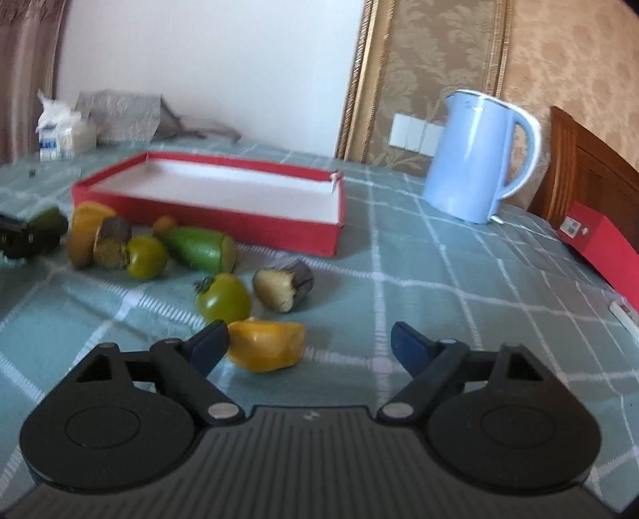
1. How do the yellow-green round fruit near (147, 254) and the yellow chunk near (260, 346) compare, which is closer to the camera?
the yellow chunk
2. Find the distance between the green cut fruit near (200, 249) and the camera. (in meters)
about 0.222 meters
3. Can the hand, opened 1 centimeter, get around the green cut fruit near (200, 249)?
no
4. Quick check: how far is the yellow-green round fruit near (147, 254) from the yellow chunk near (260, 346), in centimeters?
about 11.9 centimeters
